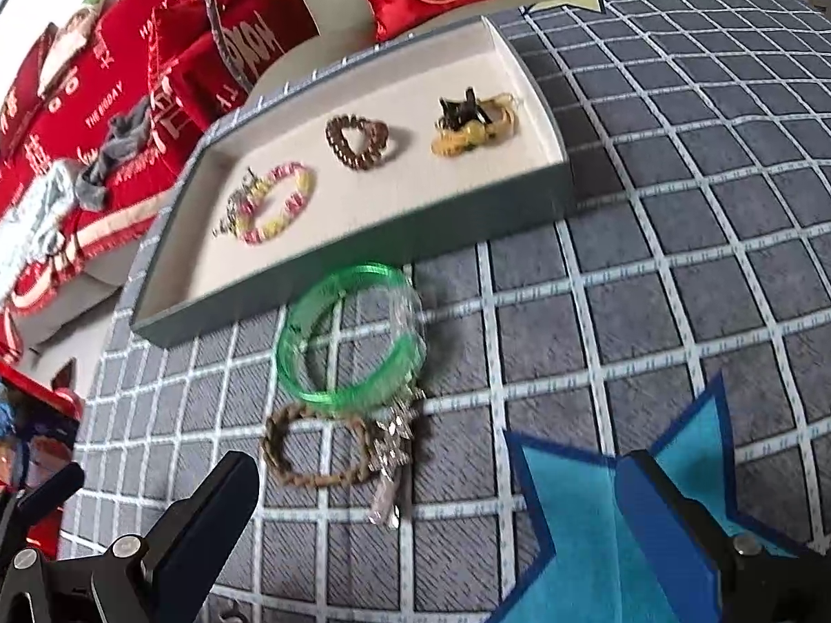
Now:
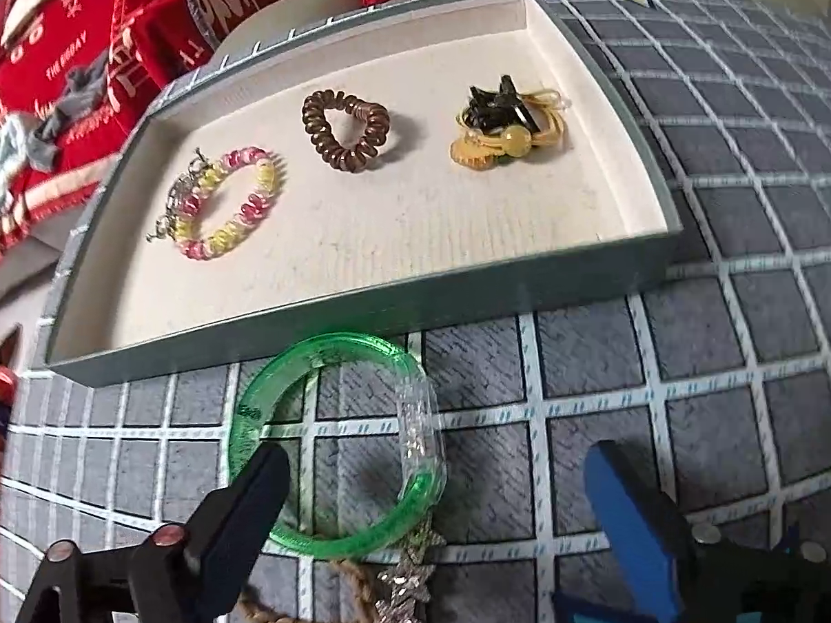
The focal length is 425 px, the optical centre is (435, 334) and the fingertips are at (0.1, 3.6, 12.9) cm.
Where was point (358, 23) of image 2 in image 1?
[366, 61]
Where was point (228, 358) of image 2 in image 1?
[278, 300]
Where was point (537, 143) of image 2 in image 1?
[492, 132]
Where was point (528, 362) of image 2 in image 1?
[483, 271]
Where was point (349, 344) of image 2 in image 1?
[361, 274]
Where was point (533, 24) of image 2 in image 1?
[497, 45]
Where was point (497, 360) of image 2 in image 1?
[461, 274]
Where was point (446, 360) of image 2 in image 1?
[428, 279]
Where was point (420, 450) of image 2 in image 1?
[402, 324]
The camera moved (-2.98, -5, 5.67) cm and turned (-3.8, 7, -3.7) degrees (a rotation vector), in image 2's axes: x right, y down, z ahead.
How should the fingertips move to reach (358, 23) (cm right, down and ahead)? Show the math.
Match in image 1: (366, 61)
Lens distortion: too large to triangulate
Depth by eye ≈ 21.5 cm
Right of the camera ≈ -4.9 cm
Down from the camera ≈ -19.9 cm
From the fingertips = (right, down, depth) − fingertips = (-4.9, -19.9, 21.5) − (0.1, 3.6, 12.9) = (-5.0, -23.5, 8.6) cm
Between the fingers? no
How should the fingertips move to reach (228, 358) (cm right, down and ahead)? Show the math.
Match in image 1: (278, 300)
Lens distortion: large, but it has little effect on this depth
Without the rotation = (278, 300) rotated by (3.8, -7, 3.7) degrees = (218, 256)
Parallax in y = 256 − 358 = -102 px
Pixels from centre = 256 − 334 = -78 px
Depth = (focal length × move down − pixels from centre × move ahead) ÷ parallax = (425 × (-5) − (-78) × 5.67) ÷ (-102) = (-2125 − (-442.26)) ÷ (-102) = -1682.74 ÷ (-102) = 16.5 cm
Right of the camera ≈ -8.8 cm
Down from the camera ≈ 1.0 cm
From the fingertips = (right, down, depth) − fingertips = (-8.8, 1.0, 16.5) − (0.1, 3.6, 12.9) = (-8.9, -2.6, 3.6) cm
Between the fingers? no
